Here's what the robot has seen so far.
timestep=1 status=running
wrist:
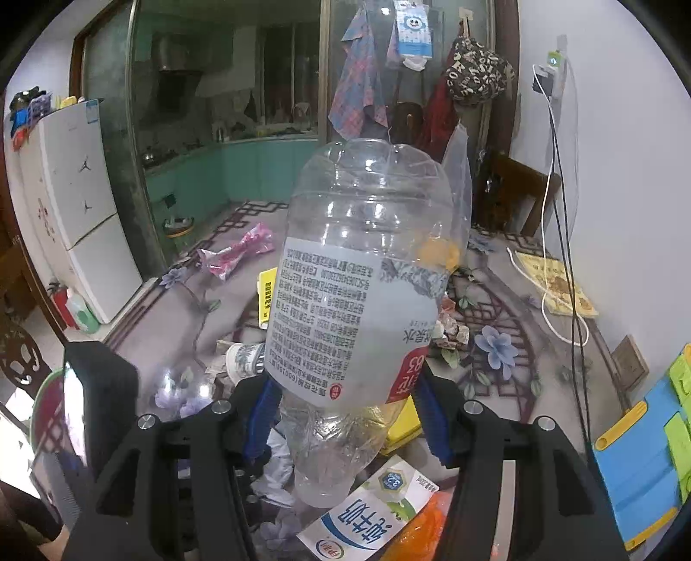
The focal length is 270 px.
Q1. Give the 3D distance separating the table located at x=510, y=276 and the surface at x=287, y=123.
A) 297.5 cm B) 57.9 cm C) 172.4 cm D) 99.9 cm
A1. A

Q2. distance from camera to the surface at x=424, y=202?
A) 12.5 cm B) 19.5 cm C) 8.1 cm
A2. C

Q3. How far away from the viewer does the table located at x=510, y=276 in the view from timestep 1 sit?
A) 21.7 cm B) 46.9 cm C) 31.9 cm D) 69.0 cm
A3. B

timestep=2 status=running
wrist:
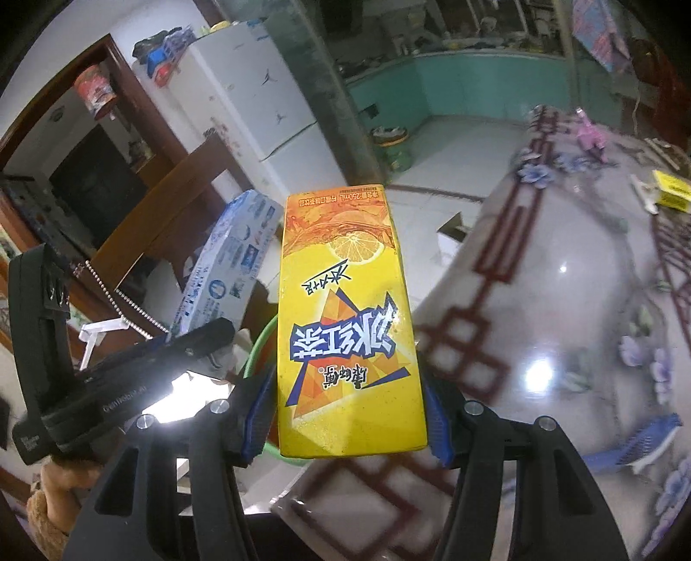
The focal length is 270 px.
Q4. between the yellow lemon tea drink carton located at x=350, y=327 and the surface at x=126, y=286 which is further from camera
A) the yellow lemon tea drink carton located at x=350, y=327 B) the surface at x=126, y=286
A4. B

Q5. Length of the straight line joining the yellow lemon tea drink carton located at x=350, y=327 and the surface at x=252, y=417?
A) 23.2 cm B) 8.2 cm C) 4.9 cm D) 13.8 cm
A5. C

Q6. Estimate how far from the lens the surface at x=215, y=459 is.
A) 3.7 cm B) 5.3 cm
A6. B

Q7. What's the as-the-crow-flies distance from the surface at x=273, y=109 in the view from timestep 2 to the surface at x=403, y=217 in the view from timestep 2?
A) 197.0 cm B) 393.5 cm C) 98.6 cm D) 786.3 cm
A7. C

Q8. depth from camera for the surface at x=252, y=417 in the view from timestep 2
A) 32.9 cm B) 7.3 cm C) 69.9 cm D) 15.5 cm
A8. B

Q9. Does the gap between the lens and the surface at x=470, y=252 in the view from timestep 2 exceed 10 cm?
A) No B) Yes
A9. B

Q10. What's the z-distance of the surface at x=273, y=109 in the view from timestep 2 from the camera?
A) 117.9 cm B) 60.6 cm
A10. A

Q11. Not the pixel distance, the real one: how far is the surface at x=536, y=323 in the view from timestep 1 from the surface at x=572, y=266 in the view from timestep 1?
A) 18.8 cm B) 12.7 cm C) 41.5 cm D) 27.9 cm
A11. D

